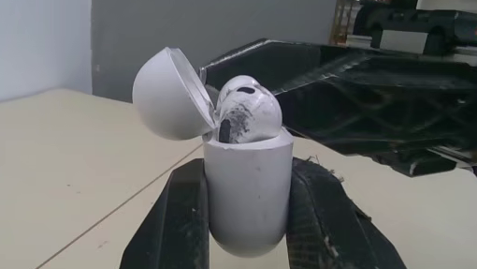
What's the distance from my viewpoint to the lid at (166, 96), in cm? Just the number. 7.7
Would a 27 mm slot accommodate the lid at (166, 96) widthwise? yes
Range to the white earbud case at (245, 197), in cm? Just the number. 7.7
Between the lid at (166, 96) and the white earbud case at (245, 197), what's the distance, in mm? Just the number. 27
